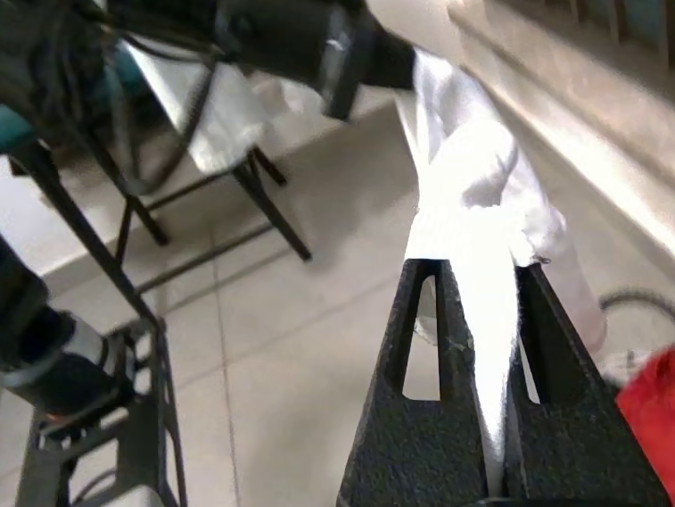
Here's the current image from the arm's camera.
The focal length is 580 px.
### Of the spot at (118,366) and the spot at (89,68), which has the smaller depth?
spot at (118,366)

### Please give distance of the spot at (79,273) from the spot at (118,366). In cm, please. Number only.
128.3

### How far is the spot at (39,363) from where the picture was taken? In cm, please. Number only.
59.0

